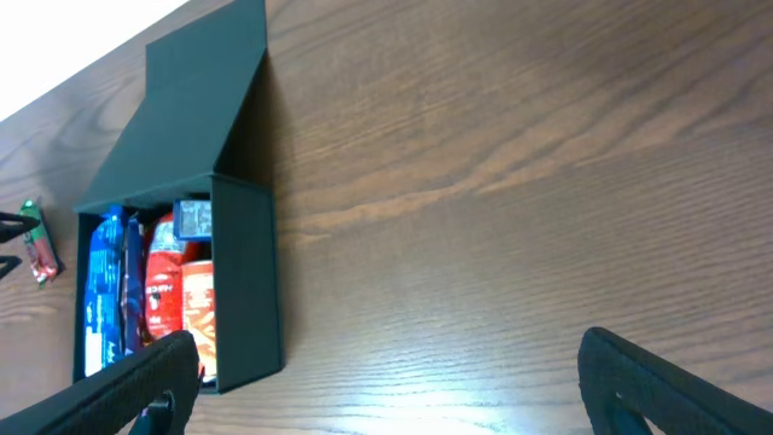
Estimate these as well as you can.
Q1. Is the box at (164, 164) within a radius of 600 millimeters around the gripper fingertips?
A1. Yep.

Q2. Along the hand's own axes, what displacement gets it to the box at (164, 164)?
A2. 213 millimeters to the left, 41 millimeters down, 290 millimeters forward.

